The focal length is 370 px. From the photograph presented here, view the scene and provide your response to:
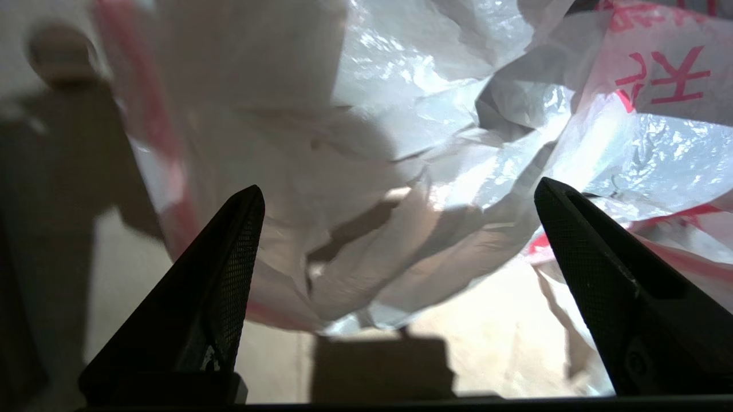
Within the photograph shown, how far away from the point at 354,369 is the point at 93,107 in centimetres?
42.8

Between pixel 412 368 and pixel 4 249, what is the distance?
49.5cm

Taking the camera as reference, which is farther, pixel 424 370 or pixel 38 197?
pixel 424 370

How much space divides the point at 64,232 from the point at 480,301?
1.637 ft

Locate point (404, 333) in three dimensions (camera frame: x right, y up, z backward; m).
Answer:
(0.050, -0.166, -0.494)

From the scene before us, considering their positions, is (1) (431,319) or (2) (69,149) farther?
(1) (431,319)

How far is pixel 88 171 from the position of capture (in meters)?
0.383

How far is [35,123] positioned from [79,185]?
68 millimetres

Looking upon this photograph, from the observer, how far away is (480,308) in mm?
499

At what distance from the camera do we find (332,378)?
498 millimetres

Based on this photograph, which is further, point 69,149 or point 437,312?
point 437,312

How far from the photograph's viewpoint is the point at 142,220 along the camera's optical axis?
40.7cm

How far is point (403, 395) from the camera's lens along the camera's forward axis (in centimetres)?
51.5

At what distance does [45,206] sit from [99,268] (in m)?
0.084

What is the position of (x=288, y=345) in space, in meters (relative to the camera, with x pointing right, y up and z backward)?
(-0.101, -0.177, -0.478)

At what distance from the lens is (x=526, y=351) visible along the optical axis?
0.524 metres

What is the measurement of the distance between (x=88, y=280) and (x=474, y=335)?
1.581ft

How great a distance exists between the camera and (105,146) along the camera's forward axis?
1.237 ft

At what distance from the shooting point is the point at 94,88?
359 millimetres

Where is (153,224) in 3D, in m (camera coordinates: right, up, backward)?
(-0.238, -0.017, -0.412)

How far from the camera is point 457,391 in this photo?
52.5 cm
